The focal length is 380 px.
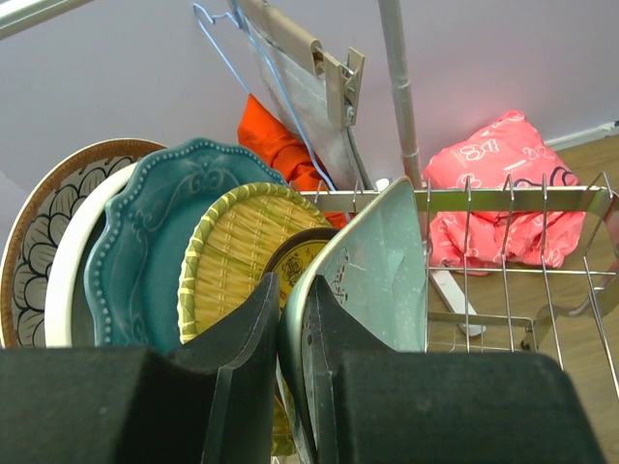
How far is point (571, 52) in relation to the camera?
25.83 inches

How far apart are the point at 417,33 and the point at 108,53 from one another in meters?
0.469

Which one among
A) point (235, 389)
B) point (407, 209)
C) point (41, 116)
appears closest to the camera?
point (235, 389)

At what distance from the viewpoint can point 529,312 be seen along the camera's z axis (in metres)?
0.601

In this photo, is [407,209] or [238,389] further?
[407,209]

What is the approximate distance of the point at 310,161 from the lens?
445mm

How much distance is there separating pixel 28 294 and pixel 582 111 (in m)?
0.943

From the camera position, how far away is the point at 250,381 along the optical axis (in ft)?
0.237

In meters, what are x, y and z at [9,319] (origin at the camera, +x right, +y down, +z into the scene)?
(-0.147, 0.040, 0.181)

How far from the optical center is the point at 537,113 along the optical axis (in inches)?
29.49

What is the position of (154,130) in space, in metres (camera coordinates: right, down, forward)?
(-0.275, -0.184, 0.655)

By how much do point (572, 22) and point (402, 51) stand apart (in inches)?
16.71

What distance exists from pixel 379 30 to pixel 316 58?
35.6cm

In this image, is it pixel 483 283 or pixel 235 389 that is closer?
pixel 235 389

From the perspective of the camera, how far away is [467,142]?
723mm

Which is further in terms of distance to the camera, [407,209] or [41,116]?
[41,116]

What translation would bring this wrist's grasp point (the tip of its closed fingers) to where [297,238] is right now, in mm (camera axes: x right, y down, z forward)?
(-4, -18, 124)

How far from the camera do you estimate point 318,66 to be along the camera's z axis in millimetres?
297

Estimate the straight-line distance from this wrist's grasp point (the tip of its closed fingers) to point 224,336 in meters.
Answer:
0.065

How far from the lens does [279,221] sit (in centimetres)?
28.1

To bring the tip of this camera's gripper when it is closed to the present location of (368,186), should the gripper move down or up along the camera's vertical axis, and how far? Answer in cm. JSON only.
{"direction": "up", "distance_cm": 6.8}

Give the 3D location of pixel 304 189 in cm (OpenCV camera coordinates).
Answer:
(-0.9, -5.2, 42.1)

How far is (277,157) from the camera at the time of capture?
46.2 centimetres

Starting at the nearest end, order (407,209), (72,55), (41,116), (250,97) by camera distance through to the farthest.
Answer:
(407,209)
(250,97)
(72,55)
(41,116)

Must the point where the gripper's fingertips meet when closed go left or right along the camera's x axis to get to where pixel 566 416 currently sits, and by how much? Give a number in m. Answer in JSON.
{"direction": "right", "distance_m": 0.027}

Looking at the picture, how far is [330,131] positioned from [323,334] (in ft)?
0.890

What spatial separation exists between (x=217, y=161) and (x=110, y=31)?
16.57 inches
